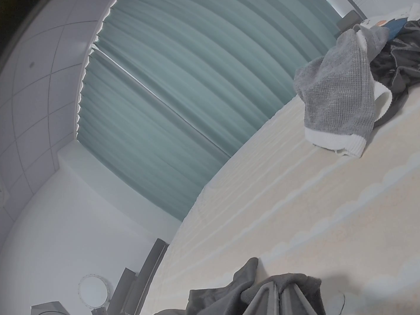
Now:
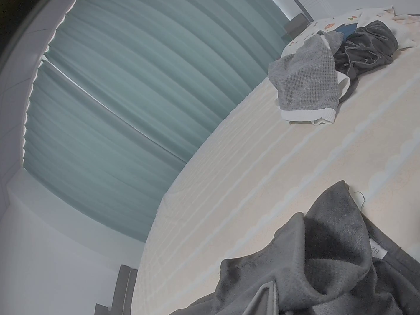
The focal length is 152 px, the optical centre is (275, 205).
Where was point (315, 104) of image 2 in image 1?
[341, 127]
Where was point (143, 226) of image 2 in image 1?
[185, 207]
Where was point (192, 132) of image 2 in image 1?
[238, 128]
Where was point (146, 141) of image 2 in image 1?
[194, 132]
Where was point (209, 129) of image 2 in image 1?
[255, 127]
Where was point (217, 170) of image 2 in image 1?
[242, 180]
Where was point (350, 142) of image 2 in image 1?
[369, 201]
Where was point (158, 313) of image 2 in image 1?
[165, 298]
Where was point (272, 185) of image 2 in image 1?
[269, 227]
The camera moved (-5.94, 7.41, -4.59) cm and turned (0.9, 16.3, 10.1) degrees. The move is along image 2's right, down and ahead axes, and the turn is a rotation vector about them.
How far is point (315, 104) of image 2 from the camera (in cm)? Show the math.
Match in image 1: (341, 127)
Lens distortion: too large to triangulate
Estimated depth ≈ 24.7 cm
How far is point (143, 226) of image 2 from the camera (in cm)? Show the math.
Match in image 1: (185, 207)
Lens distortion: too large to triangulate
Estimated depth ≈ 171.5 cm
